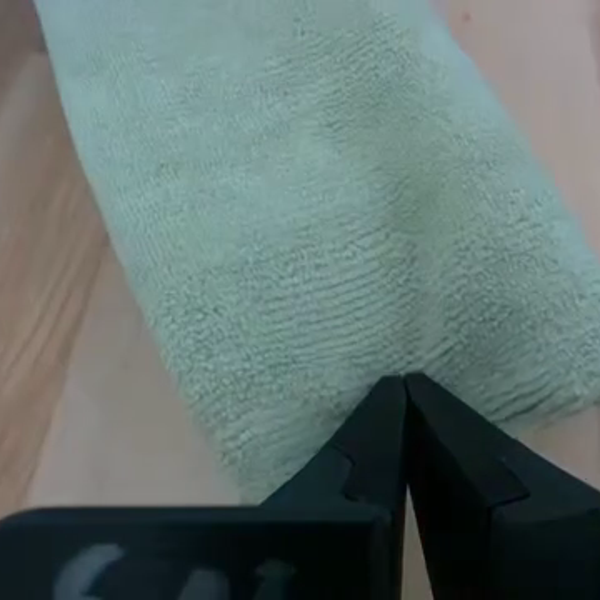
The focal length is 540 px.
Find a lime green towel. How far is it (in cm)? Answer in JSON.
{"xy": [350, 247], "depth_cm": 12.3}
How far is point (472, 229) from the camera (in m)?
0.120
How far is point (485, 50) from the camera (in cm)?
16.3
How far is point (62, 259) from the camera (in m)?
0.129
